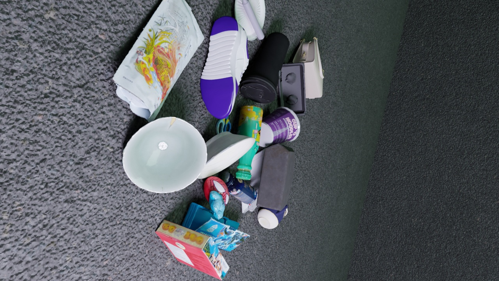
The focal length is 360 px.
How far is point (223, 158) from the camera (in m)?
0.886
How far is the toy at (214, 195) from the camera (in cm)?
93.8
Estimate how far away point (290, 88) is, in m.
1.215
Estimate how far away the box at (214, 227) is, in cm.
98.8
